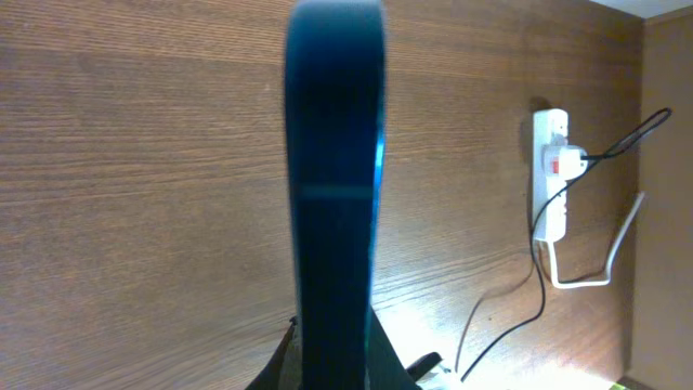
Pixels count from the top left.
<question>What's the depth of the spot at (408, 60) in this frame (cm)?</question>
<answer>41</answer>
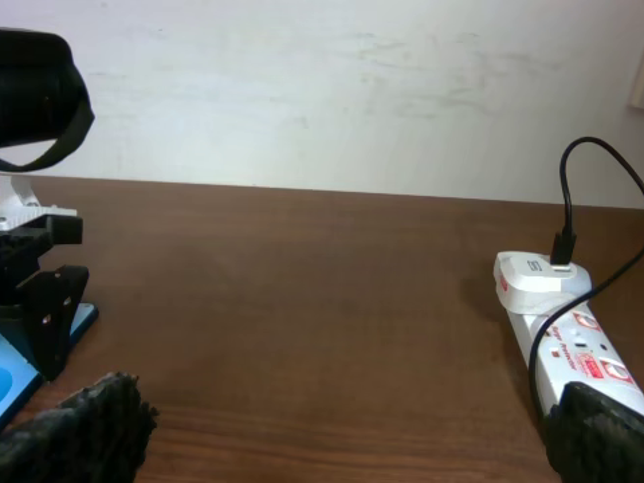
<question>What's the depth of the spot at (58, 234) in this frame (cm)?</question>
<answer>35</answer>
